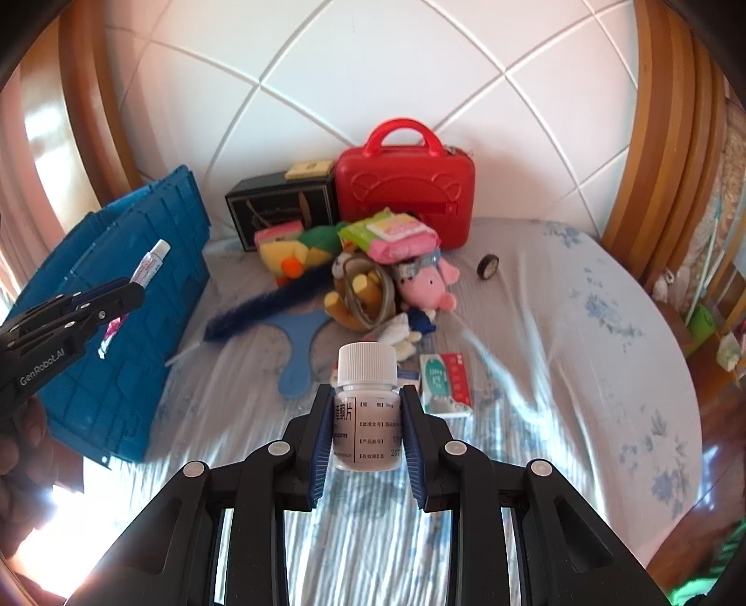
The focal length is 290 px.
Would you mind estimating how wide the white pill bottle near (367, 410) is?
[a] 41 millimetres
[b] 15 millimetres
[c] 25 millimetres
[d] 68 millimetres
[c] 25 millimetres
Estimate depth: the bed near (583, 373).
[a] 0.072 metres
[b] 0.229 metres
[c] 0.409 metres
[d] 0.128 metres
[c] 0.409 metres
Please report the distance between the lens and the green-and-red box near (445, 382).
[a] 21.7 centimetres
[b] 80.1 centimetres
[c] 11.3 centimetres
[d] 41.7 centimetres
[d] 41.7 centimetres
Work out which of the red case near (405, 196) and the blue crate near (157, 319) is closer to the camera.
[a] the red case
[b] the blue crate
[b] the blue crate
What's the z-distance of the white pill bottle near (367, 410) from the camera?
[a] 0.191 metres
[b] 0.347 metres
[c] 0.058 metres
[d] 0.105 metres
[d] 0.105 metres
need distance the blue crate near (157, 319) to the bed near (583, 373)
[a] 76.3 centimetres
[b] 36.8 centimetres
[a] 76.3 centimetres
